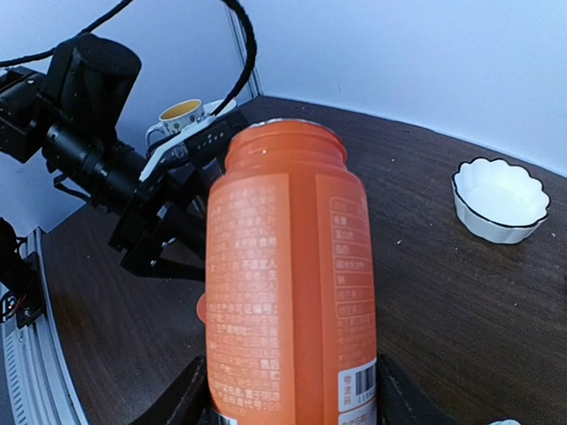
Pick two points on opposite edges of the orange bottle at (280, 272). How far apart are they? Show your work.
Actual size ≈ 4.6 cm
Edge pixels: (206, 272), (372, 272)
Size in pixels = 372 − 206 = 166 px
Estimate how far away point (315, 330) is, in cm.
6.5
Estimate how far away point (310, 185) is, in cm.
7.5
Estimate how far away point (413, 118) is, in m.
0.571
